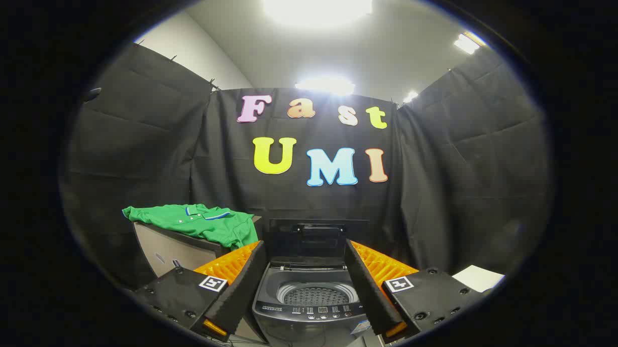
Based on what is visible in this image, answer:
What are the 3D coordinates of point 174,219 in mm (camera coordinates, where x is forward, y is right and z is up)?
(327, -377, -144)

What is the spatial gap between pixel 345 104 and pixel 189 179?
4.725ft

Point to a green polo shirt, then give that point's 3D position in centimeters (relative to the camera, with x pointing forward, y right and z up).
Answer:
(200,223), at (34.8, -28.7, -15.0)

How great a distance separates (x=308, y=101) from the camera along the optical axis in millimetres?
1308

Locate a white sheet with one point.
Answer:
[479,277]

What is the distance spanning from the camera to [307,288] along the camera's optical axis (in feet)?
1.52

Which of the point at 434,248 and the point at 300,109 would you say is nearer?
the point at 434,248

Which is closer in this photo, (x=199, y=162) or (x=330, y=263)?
(x=330, y=263)

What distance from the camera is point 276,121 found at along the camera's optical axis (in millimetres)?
1251

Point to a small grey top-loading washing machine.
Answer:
(311,305)

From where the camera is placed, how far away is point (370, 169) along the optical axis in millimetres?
1184

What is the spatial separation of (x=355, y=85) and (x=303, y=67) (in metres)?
1.03

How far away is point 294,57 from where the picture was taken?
1937 millimetres

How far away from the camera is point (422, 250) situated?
770mm

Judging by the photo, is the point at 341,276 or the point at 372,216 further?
the point at 372,216

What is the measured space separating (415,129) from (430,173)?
0.46 m

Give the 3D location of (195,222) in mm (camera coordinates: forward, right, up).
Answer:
(351, -310, -149)

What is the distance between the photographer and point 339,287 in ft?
1.52

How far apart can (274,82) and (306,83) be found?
0.60 metres

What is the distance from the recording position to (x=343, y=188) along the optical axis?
1144mm

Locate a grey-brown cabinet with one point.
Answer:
(172, 252)
